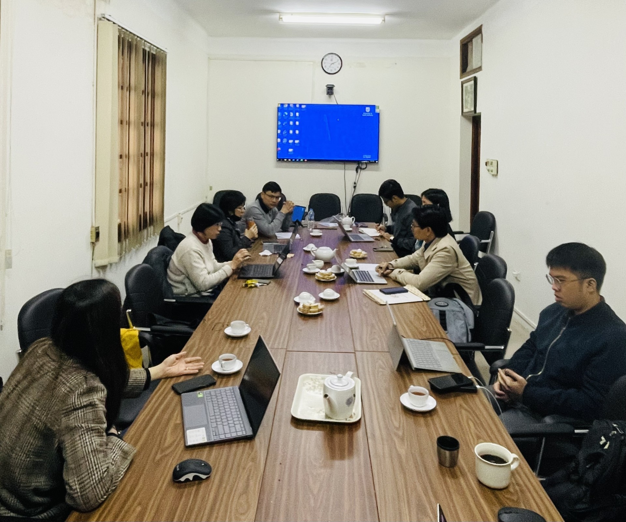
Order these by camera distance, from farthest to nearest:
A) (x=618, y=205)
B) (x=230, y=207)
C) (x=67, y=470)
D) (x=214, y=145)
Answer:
(x=214, y=145) > (x=230, y=207) > (x=618, y=205) > (x=67, y=470)

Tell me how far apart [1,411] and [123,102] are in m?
3.13

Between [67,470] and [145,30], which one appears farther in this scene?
[145,30]

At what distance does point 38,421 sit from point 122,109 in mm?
3206

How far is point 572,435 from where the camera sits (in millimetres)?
1860

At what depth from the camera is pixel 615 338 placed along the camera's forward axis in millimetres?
1929

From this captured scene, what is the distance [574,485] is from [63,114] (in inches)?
126

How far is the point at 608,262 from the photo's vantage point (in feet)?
11.5

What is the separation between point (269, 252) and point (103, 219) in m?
1.32

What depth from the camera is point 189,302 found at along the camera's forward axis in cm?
337

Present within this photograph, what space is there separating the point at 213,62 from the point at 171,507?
693 centimetres

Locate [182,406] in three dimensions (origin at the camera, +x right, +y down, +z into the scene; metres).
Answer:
(-0.43, 0.48, 1.78)

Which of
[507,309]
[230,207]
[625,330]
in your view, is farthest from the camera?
[230,207]

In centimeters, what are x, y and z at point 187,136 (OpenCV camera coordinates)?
(-149, -147, 636)

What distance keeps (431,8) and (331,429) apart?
17.2 ft

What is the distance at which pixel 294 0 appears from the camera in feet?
18.1

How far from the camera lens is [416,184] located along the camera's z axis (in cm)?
748

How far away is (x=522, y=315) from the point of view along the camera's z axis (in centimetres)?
498

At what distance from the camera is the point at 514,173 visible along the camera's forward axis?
5215mm

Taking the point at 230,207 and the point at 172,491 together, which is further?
the point at 230,207

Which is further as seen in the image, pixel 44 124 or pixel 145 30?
pixel 145 30

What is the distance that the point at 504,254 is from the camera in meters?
5.46

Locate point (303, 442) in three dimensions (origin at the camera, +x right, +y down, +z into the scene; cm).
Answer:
(-3, 54, 159)
